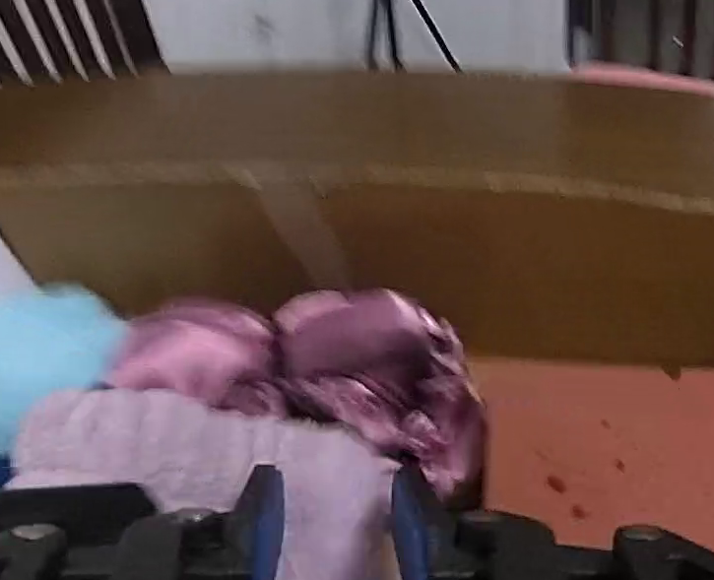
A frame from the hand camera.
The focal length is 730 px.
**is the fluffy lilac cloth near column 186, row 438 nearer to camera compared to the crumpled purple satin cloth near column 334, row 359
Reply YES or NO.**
YES

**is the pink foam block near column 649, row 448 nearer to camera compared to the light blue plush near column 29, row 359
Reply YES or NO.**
YES

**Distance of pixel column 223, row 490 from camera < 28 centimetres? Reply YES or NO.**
YES

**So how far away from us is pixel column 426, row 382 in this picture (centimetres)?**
About 19.6 centimetres from the camera.

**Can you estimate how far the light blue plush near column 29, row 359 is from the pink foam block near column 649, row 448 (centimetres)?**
Looks like 19.2 centimetres.

